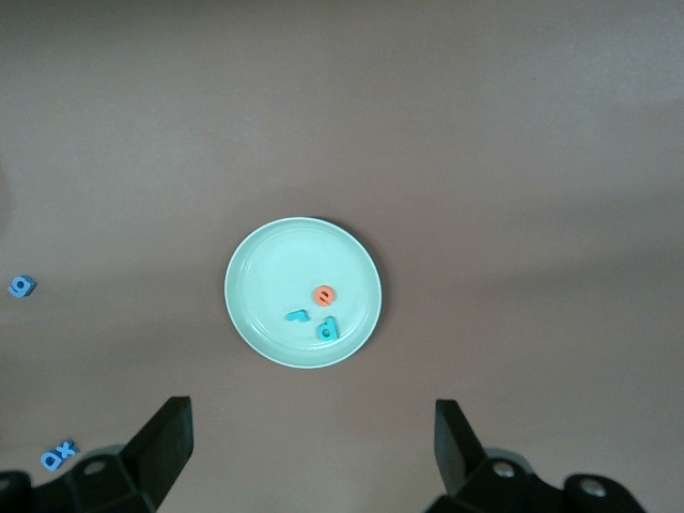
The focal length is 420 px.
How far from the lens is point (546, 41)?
1.473 feet

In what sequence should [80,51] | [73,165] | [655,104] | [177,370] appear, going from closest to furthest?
[655,104], [80,51], [73,165], [177,370]

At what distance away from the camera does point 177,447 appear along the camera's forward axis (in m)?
0.137

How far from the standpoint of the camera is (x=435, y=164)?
0.489m

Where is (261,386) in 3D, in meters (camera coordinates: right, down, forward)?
(-0.117, 0.180, 0.580)

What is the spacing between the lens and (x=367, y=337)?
52.3cm

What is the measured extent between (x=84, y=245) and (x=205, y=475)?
0.381 m

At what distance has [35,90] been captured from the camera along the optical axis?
0.515 m

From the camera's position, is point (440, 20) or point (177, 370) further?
point (177, 370)

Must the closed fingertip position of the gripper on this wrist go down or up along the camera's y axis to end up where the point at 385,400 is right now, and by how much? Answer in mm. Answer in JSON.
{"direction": "down", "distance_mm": 135}

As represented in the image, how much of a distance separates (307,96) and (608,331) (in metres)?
0.471

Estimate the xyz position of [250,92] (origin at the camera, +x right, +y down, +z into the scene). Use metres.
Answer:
(-0.112, -0.197, 0.491)

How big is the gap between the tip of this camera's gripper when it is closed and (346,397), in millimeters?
428

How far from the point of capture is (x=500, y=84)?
46.3 cm

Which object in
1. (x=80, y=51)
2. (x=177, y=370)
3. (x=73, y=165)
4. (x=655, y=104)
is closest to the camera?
(x=655, y=104)

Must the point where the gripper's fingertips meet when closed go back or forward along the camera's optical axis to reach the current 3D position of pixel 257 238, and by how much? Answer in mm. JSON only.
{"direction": "forward", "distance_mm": 351}

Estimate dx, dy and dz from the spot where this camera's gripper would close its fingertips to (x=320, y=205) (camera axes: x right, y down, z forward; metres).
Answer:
(-0.020, -0.125, 0.350)

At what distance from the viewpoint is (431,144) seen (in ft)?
1.591

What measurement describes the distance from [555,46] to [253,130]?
354 millimetres

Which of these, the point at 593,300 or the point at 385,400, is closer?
the point at 593,300

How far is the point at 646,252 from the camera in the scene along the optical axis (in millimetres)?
489

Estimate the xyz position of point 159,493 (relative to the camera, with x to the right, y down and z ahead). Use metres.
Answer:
(-0.056, 0.071, 0.123)

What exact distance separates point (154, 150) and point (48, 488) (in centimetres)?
48.5

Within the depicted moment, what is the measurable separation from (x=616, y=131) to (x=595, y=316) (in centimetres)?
22.2

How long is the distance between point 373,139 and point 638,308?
385mm

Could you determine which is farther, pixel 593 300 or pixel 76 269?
pixel 76 269

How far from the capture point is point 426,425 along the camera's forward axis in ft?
1.864
